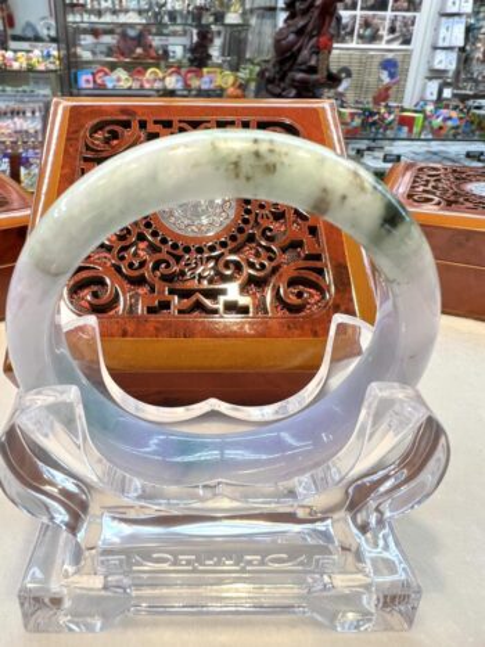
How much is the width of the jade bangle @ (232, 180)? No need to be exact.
about 72 millimeters
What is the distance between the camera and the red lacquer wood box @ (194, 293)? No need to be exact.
about 211 millimeters
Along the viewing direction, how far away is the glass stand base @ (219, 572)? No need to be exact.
about 164 millimeters
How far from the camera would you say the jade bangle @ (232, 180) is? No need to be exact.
about 144 millimeters
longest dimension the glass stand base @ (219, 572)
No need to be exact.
about 72 millimeters
